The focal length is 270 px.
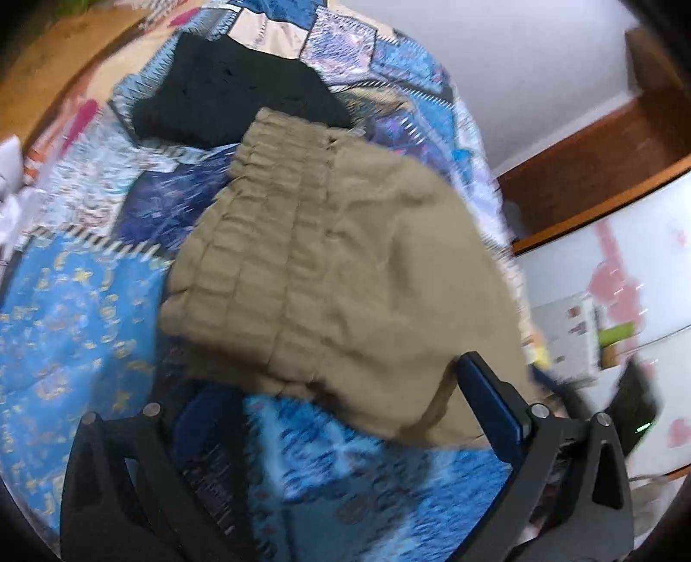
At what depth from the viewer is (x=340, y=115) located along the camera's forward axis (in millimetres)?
298

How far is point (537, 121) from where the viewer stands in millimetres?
1471

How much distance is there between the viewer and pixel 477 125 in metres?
1.643

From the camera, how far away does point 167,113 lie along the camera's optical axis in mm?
191

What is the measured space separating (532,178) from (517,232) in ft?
2.183

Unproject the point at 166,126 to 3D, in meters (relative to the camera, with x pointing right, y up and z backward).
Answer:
(-0.184, 0.155, -0.190)

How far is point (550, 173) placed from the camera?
5.366 ft

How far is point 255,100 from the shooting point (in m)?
0.273

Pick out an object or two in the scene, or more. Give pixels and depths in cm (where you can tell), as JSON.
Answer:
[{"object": "pants", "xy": [346, 277]}, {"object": "folded black garment", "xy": [233, 100], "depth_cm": 25.6}]

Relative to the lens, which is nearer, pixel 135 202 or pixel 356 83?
pixel 135 202

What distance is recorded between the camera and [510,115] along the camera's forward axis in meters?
1.480

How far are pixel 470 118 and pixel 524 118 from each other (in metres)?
1.663

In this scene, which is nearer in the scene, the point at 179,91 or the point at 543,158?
the point at 179,91

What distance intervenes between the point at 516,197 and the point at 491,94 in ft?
3.230

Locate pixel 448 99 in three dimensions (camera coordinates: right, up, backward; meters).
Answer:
(0.260, 0.460, -0.534)

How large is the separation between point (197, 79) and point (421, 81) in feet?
1.754

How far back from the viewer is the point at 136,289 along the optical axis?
13.4 centimetres

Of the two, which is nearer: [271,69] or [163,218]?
[163,218]
